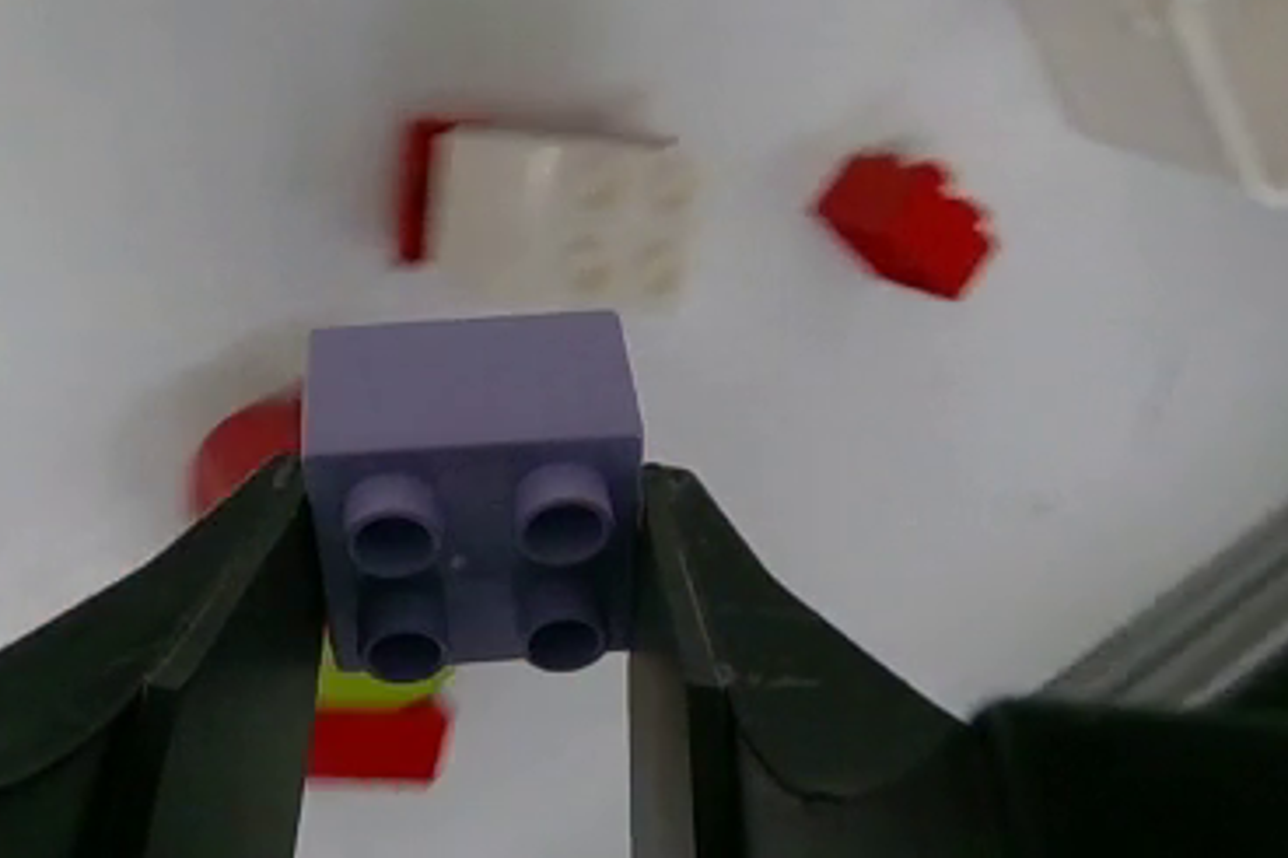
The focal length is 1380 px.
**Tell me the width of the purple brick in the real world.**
0.031 metres

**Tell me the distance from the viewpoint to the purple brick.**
0.128 metres

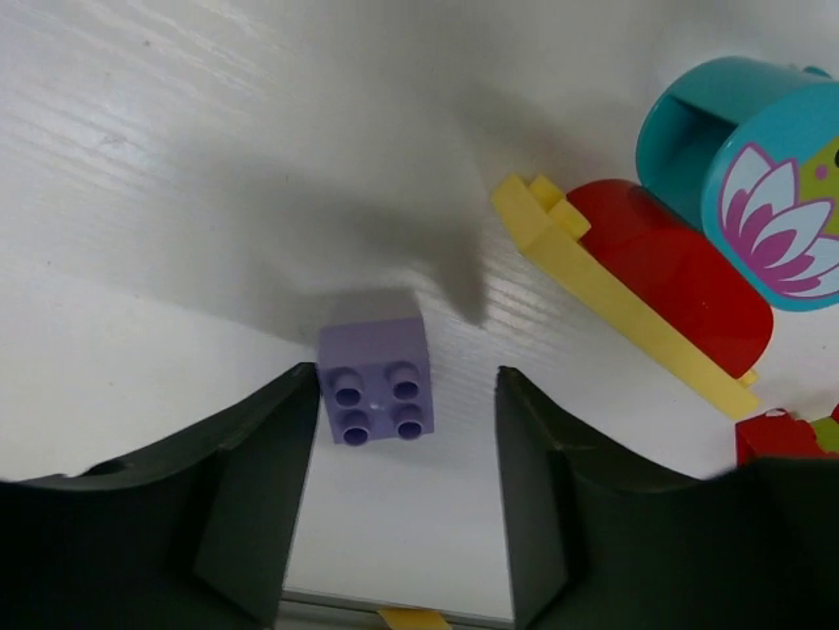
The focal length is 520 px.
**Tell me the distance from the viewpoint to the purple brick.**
0.141 metres

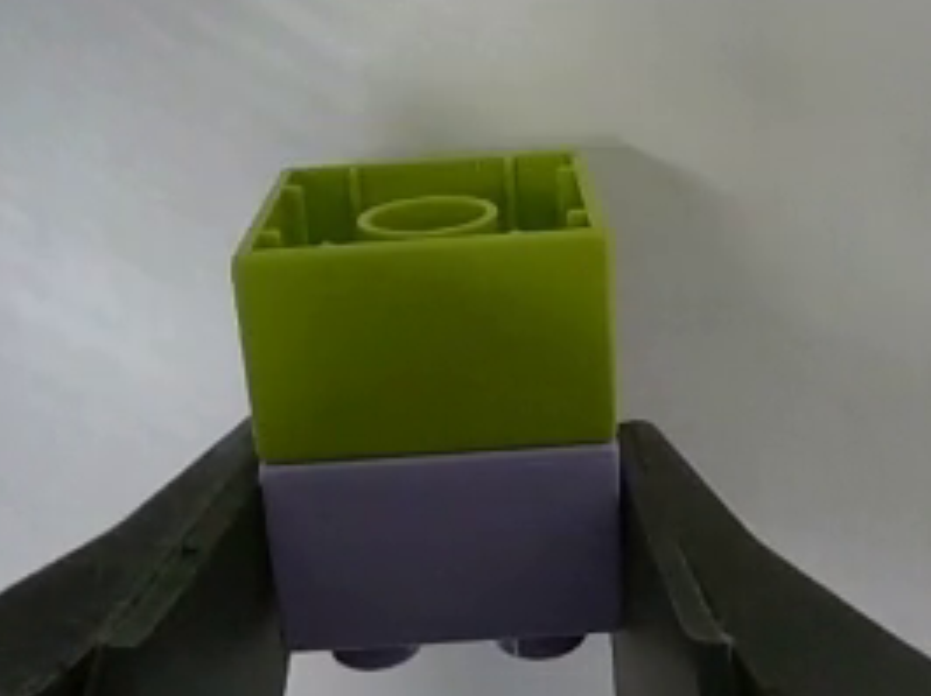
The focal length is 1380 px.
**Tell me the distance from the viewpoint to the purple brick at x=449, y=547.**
0.122 metres

